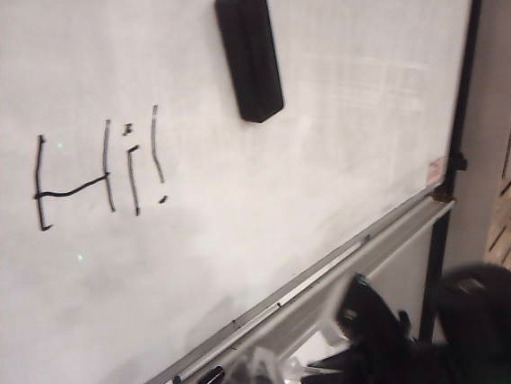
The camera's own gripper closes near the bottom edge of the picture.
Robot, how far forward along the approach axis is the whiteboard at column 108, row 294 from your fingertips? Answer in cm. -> It's 22.7 cm.
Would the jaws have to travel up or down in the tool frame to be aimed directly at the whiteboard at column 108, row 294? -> It's down.
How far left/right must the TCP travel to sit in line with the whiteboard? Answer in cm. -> Close to 16.0 cm to the left.
